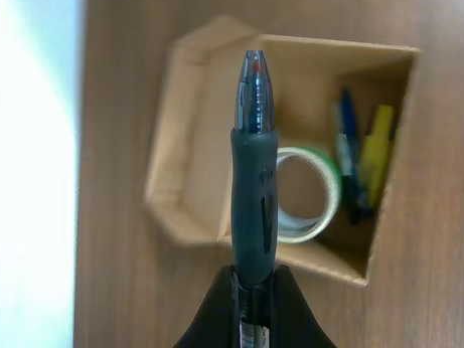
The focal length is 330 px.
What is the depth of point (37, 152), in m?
0.438
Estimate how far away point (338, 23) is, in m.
0.363
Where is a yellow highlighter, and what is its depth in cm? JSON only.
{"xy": [375, 150], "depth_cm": 33.7}
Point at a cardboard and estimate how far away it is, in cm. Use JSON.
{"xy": [315, 65], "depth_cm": 34.6}
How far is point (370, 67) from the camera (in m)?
0.312
